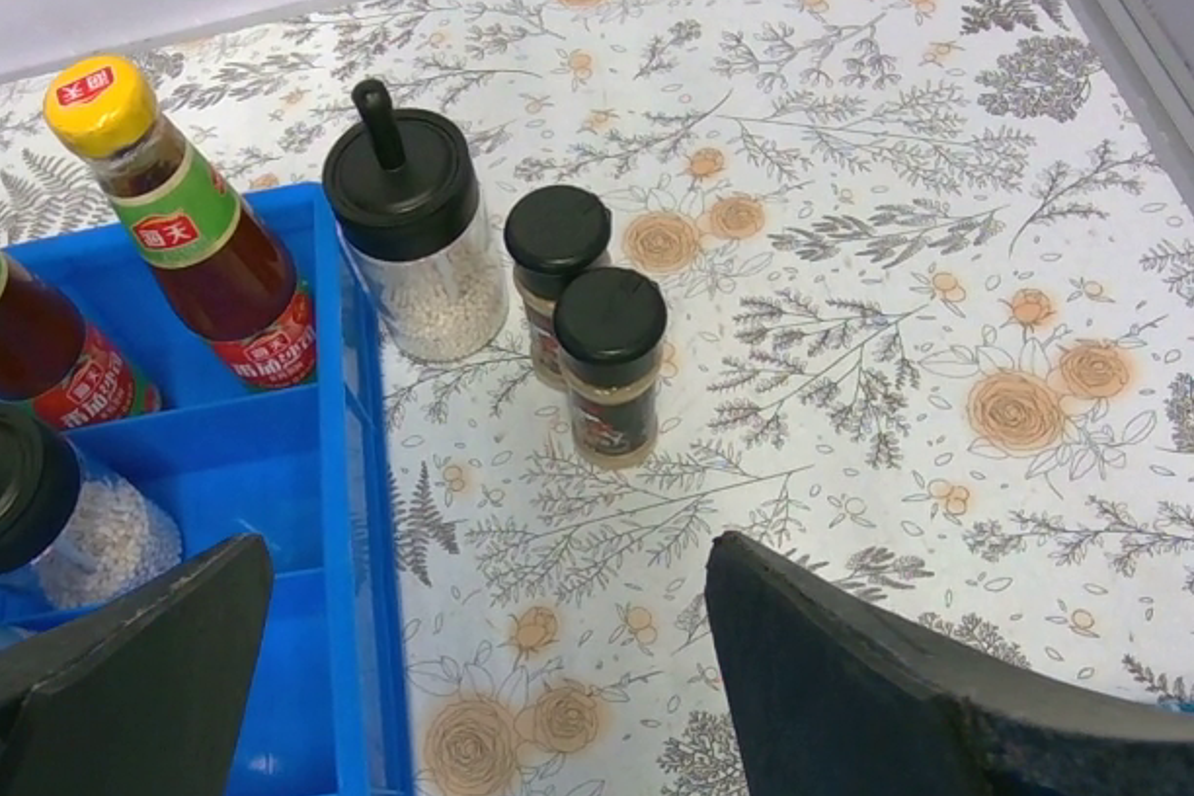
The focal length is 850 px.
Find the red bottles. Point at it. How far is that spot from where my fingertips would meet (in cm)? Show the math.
Where the fingertips would meet: at (483, 552), depth ≈ 14.9 cm
Red bottles: at (207, 235), depth ≈ 30.0 cm
Forward = object depth - fingertip depth = 30.0 - 14.9 = 15.1 cm
Right of the fingertips ≈ -9.9 cm
Down from the fingertips ≈ -9.4 cm
Distance = √(forward² + right² + down²) = √(15.1² + (-9.9)² + (-9.4)²) = 20.4 cm
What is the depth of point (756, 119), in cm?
45.8
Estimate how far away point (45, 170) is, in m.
0.531
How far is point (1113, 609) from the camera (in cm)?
33.3
